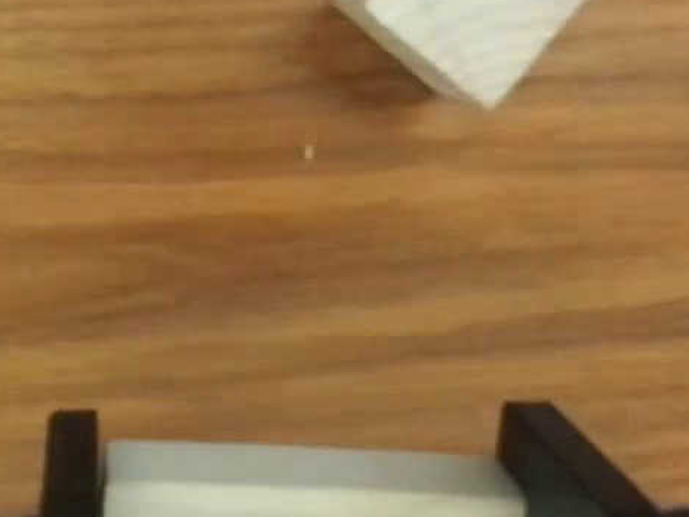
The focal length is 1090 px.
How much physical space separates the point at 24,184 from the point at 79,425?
88 mm

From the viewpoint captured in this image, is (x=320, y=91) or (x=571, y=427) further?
(x=320, y=91)

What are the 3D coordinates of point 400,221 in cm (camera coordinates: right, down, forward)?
(1.1, -0.8, 23.8)

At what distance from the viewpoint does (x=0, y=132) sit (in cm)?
21.8

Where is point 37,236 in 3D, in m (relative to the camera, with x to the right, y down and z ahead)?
(-0.064, -0.005, 0.224)

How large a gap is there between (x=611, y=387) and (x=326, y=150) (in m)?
0.084

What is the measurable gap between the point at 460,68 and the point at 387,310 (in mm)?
64

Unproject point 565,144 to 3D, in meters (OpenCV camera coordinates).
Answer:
(0.044, -0.023, 0.240)

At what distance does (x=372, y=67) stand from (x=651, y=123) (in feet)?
0.193

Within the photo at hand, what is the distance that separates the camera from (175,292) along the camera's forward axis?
0.232 m

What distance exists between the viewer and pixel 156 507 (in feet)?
0.508

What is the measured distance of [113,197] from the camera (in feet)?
0.738

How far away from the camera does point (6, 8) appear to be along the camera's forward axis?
0.697ft

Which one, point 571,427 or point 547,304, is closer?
point 571,427

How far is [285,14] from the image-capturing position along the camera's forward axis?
223 mm

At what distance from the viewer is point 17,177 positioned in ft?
0.723

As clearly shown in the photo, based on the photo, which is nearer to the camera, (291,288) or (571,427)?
(571,427)

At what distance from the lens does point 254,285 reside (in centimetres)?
23.5

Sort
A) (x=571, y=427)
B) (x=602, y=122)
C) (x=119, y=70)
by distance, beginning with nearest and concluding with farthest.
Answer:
(x=571, y=427)
(x=119, y=70)
(x=602, y=122)

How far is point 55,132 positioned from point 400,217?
0.075 metres

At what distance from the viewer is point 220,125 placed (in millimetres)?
226

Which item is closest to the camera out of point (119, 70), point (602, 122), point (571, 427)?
point (571, 427)

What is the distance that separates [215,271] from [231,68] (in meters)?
0.042
